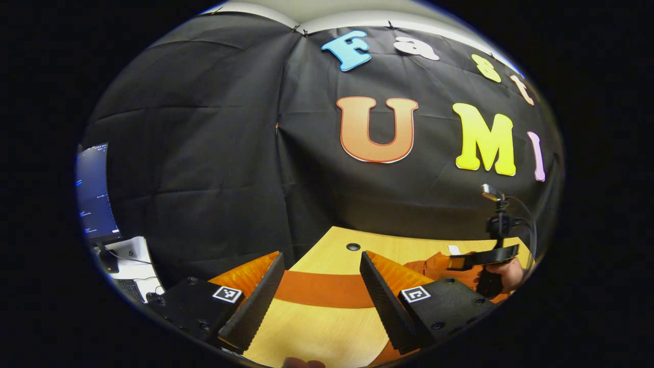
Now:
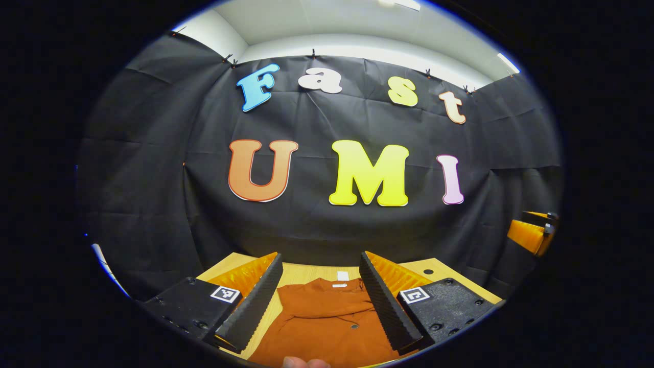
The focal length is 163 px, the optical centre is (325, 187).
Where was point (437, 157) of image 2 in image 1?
[528, 133]
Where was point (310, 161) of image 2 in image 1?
[433, 121]
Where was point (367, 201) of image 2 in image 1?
[487, 167]
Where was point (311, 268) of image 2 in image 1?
[425, 242]
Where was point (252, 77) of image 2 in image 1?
[337, 41]
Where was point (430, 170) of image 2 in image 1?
[527, 144]
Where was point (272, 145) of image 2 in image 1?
[389, 102]
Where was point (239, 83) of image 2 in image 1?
[324, 47]
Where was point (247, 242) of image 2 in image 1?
[356, 213]
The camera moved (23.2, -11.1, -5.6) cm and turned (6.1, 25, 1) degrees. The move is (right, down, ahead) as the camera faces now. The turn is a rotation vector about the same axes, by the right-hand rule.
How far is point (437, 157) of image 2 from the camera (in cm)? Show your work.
Same point in image 1: (528, 133)
Lens distortion: too large to triangulate
Depth ≈ 71.6 cm
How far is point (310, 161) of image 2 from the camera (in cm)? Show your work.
Same point in image 1: (433, 121)
Lens distortion: too large to triangulate
Depth ≈ 69.7 cm
